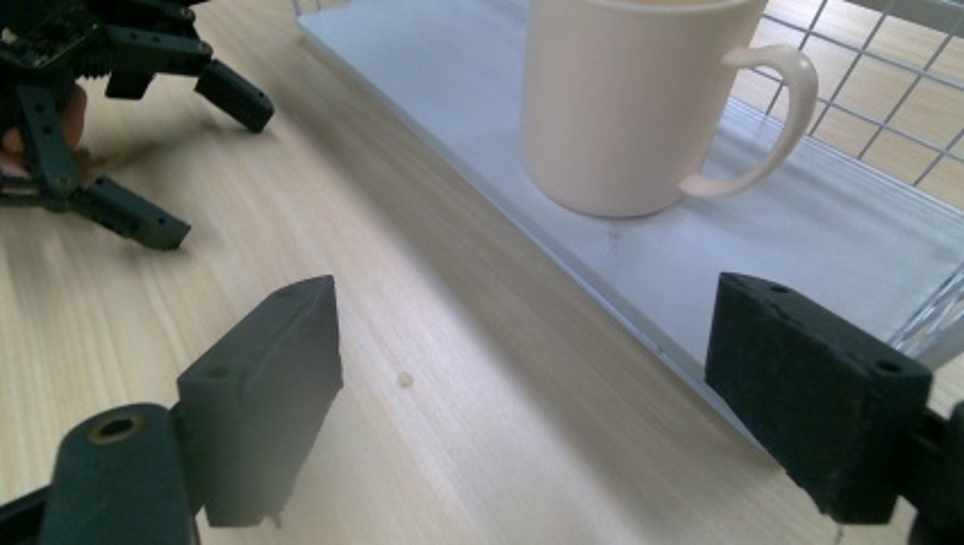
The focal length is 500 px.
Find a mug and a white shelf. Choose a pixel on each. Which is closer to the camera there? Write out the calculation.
Mug: at (637, 103), depth ≈ 16.9 cm
White shelf: at (455, 69), depth ≈ 30.4 cm
Depths: 16.9 < 30.4
Answer: mug
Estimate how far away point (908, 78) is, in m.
0.314
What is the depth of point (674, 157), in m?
0.188
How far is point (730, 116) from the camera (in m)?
0.267
